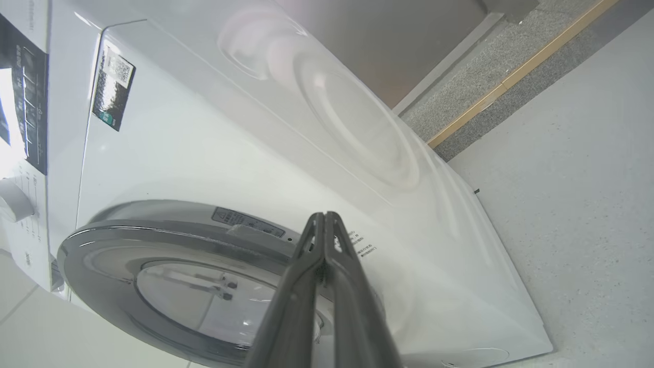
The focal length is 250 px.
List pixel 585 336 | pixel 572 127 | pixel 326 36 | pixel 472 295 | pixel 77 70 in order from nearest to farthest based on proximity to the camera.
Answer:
pixel 77 70 → pixel 472 295 → pixel 585 336 → pixel 572 127 → pixel 326 36

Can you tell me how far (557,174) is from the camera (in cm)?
58.1

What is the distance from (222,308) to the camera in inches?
19.41

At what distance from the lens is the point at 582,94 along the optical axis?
2.071 feet

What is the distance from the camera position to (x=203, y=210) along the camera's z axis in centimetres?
25.7

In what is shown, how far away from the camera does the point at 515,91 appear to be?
754 mm

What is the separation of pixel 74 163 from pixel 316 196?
0.26m

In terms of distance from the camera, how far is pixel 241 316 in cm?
50.6

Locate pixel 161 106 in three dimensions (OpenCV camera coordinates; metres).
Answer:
(-0.132, -0.062, 0.200)

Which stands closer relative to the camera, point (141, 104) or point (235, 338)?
point (141, 104)

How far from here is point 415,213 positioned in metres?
0.34

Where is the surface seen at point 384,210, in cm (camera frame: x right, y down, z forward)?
(6.6, 3.1, 28.5)

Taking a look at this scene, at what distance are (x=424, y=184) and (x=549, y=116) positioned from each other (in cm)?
54.2

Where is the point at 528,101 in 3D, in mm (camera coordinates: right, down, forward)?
(632, -253, 764)

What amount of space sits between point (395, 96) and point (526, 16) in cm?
50.6

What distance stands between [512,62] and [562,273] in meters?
0.63

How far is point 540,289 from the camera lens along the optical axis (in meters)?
0.48

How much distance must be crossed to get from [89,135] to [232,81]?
0.471ft

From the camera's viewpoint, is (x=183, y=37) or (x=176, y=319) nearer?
(x=183, y=37)

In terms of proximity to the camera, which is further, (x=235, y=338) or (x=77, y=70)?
(x=235, y=338)

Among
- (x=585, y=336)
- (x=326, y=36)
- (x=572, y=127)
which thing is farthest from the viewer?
(x=326, y=36)

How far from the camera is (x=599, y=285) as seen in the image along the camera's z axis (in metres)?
0.41

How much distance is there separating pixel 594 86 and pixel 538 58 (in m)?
0.16
